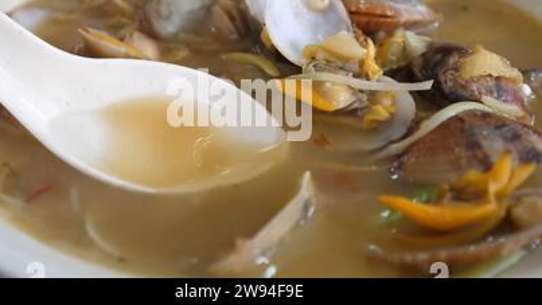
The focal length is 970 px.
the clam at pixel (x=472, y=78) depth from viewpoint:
31.3 cm
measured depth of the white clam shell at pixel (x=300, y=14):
34.4 cm
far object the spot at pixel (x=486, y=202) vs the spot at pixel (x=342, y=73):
the spot at pixel (x=342, y=73)
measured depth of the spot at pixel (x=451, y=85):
31.4 cm
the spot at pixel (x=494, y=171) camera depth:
27.2 cm
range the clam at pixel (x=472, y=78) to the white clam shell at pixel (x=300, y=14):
6.6 cm
